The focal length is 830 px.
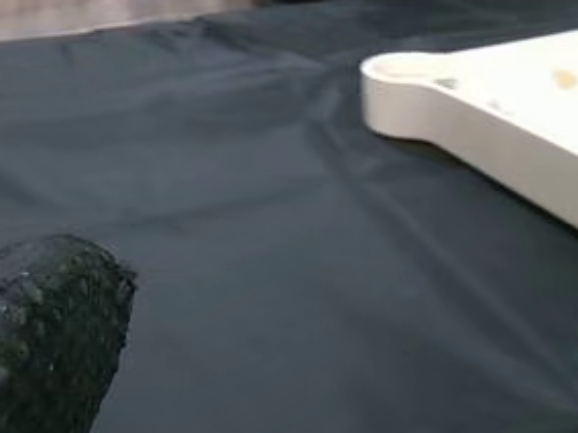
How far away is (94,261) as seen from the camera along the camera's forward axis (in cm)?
9.3

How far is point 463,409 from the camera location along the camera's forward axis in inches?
10.49

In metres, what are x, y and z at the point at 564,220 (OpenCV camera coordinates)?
(0.127, 0.001, 0.374)

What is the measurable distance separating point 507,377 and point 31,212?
238mm

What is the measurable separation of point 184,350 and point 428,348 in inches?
3.45

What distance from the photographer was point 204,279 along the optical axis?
34.0cm

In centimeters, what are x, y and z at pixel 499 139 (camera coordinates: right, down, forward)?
(10.5, -4.0, 40.5)

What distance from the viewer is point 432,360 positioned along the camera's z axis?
29.0 cm

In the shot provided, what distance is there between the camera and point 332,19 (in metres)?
0.698

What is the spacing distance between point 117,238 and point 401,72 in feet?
0.633

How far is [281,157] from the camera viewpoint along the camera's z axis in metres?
0.449

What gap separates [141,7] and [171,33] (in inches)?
18.24

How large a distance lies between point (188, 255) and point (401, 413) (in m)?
0.131

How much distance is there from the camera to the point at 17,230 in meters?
0.383

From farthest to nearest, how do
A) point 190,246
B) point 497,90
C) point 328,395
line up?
point 497,90, point 190,246, point 328,395

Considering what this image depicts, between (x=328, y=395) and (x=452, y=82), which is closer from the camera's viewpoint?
(x=328, y=395)

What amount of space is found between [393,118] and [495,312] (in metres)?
0.174

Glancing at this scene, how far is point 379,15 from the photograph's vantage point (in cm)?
69.7

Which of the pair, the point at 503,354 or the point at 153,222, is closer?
the point at 503,354

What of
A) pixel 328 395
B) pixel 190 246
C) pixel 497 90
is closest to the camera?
pixel 328 395

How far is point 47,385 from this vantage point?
3.15 inches

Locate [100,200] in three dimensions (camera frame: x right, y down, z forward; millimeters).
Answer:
(-92, -9, 408)

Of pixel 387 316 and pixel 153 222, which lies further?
pixel 153 222
